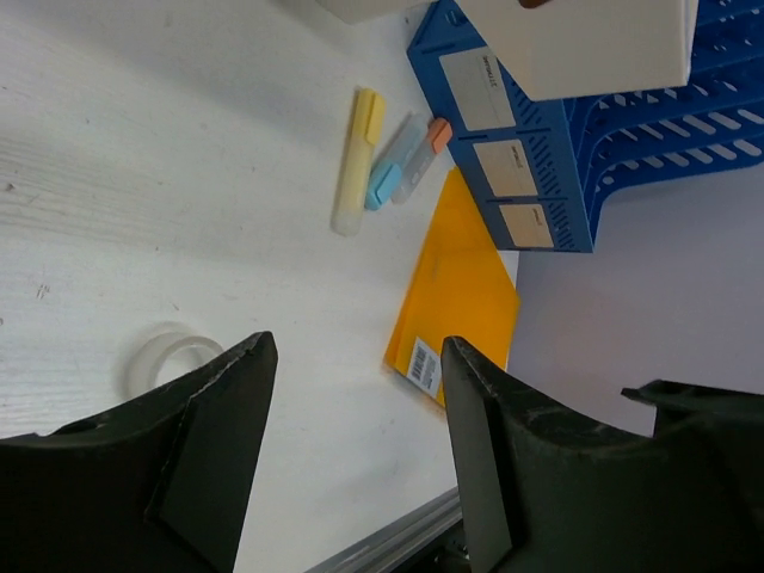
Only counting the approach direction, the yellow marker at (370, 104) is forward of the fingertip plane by 11 inches.
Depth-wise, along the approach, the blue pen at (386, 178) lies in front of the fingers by 9 inches.
